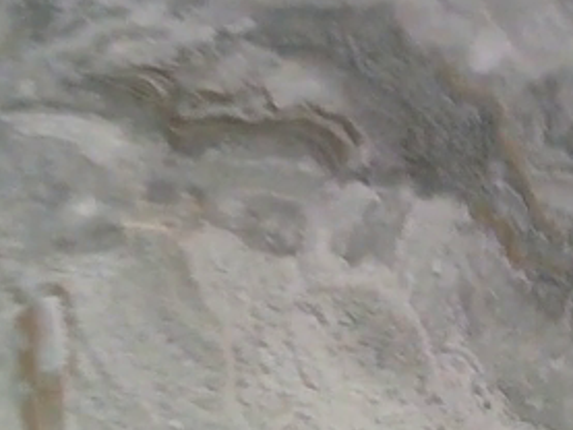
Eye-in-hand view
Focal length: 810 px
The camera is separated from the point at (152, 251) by 20.8 cm.
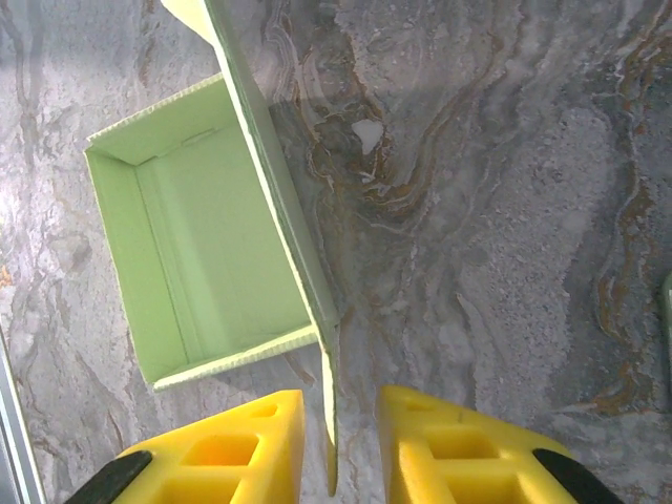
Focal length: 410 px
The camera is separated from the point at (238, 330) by 25.5 cm.
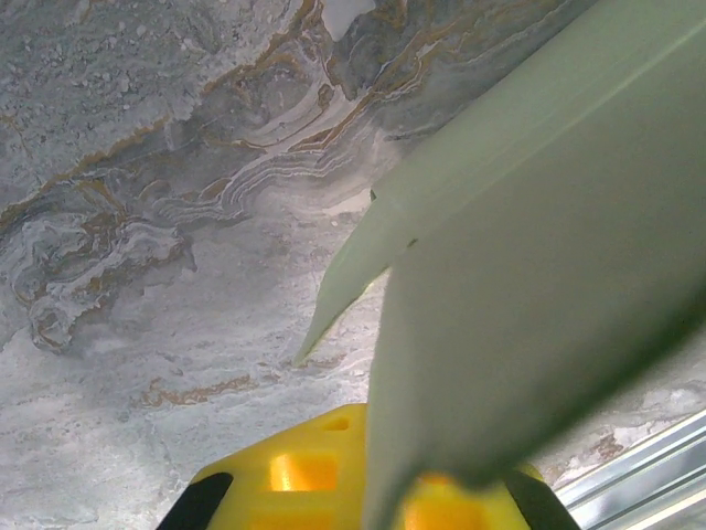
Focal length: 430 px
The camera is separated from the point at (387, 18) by 17.4 cm.
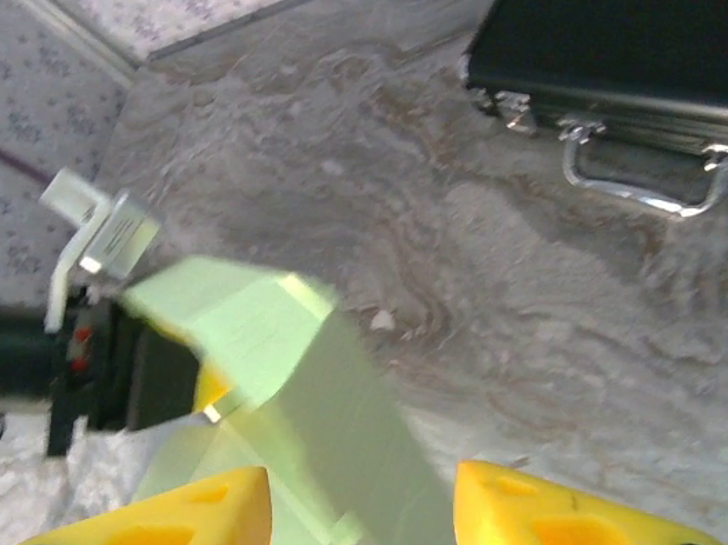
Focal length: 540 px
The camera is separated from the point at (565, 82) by 35.9 cm.
